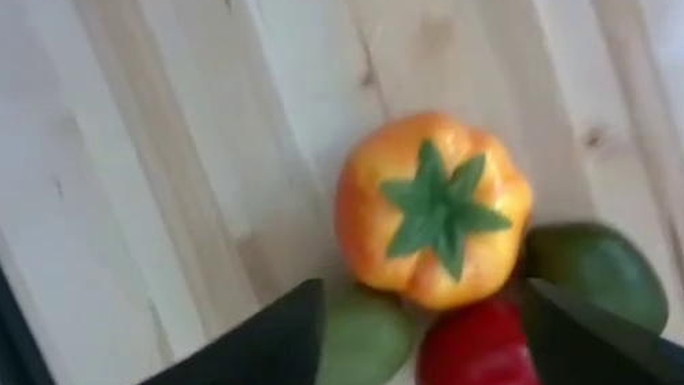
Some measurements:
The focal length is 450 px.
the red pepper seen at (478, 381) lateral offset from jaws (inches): right 1
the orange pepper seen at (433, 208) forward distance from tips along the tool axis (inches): 2
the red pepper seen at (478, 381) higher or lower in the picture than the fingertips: lower
